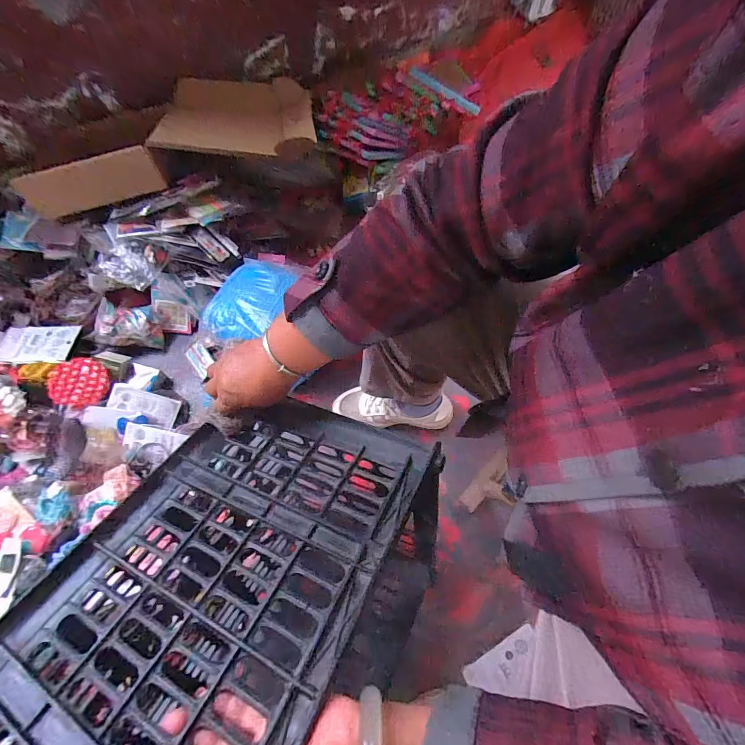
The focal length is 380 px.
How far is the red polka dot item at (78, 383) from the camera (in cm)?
72.8
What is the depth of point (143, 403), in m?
0.745
